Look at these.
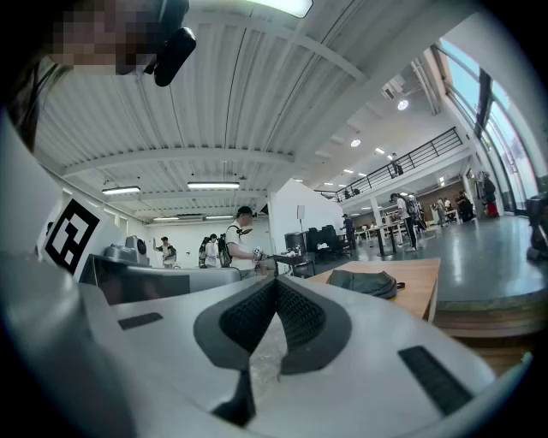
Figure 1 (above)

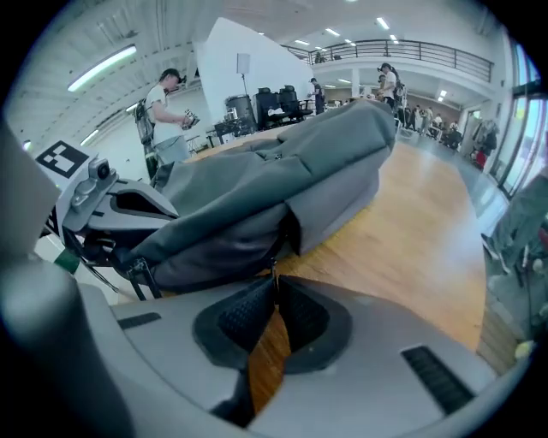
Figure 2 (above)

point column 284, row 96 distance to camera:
2.63m
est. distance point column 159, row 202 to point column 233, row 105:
3.50m
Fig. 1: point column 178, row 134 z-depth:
1.63m
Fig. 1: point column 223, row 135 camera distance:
1.92m
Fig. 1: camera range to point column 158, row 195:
3.30m
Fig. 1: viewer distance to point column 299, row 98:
1.43m
